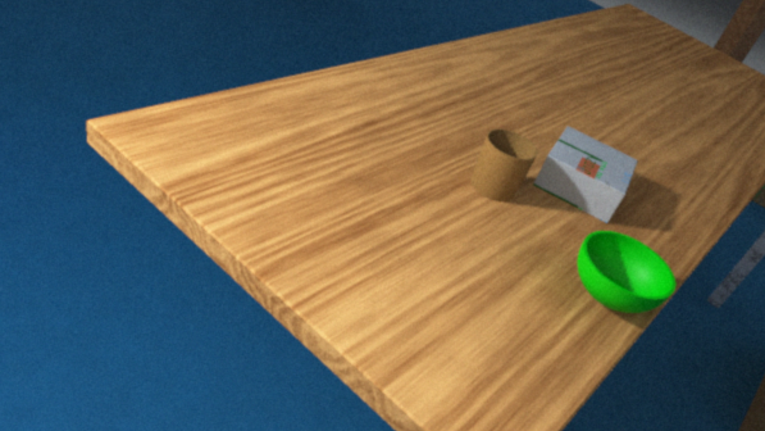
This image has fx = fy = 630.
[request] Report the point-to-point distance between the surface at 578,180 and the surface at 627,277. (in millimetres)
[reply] 148 millimeters
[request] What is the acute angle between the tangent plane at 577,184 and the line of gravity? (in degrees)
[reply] 0 degrees
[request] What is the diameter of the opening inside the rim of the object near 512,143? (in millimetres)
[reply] 60 millimeters
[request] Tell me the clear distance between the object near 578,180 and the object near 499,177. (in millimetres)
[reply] 33 millimeters
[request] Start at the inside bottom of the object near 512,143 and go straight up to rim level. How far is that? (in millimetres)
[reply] 59 millimeters
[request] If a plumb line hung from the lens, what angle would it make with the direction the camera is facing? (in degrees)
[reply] 54 degrees
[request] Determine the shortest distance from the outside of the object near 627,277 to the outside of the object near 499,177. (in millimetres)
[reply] 112 millimeters
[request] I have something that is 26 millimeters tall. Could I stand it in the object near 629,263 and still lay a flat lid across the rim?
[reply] yes
